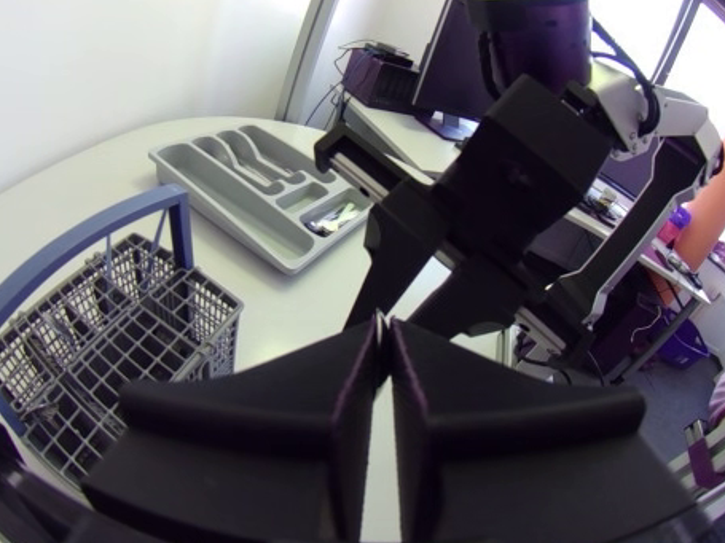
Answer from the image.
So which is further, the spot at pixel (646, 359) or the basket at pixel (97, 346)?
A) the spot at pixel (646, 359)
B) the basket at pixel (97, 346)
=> A)
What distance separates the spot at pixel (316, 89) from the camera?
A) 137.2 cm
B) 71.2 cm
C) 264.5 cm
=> A)
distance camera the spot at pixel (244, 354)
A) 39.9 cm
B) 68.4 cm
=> A)
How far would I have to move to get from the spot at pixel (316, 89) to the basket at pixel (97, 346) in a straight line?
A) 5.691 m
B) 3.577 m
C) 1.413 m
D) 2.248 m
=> C)
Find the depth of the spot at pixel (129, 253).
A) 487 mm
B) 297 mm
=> B)
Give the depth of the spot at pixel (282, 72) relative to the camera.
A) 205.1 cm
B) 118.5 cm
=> B)
